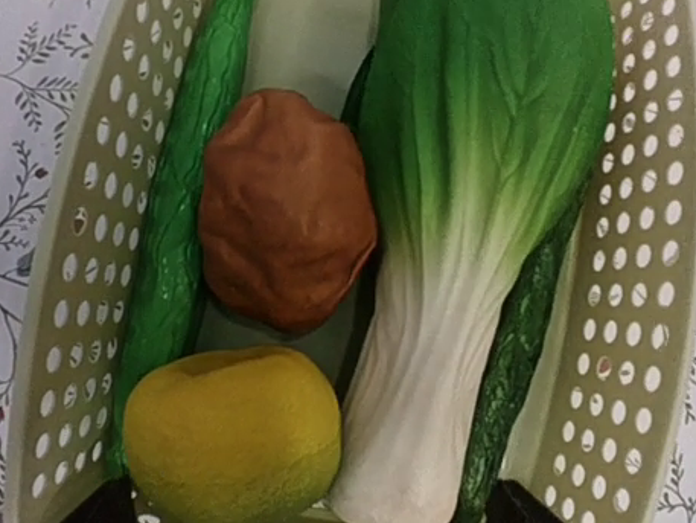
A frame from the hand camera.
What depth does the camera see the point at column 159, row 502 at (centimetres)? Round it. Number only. 14
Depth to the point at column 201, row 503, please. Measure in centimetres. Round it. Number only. 13
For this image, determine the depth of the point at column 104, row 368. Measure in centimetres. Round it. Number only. 18
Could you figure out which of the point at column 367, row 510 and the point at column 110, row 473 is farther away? point at column 110, row 473
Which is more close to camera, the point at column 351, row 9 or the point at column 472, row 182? point at column 472, row 182
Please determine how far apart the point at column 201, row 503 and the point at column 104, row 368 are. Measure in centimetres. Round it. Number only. 8
